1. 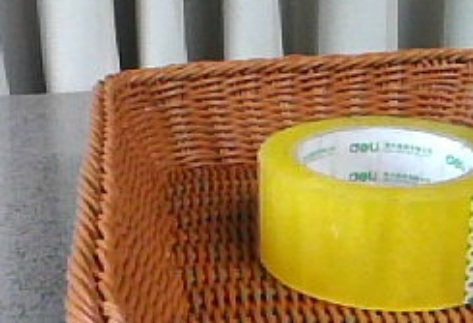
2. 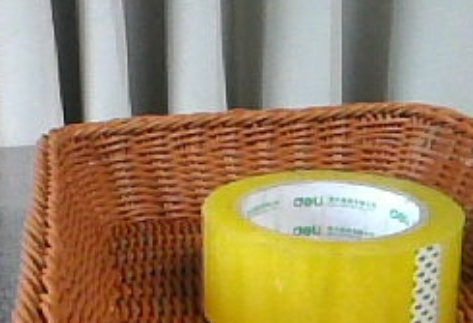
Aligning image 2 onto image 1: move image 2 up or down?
Up.
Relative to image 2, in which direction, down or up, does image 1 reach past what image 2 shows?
Down.
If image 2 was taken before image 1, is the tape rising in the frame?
Yes.
